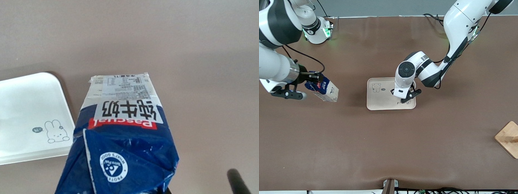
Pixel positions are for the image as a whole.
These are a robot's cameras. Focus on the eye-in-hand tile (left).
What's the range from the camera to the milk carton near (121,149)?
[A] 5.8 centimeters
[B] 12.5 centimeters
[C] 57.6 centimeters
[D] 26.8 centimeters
[B]
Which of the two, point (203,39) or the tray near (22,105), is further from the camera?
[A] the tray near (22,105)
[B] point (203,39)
[A]
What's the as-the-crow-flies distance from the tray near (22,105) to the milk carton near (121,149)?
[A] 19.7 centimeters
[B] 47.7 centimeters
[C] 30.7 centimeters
[B]
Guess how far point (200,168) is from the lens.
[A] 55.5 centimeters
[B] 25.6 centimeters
[A]
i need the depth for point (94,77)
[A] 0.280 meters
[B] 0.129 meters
[A]
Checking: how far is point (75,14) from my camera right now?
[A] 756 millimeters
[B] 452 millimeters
[B]
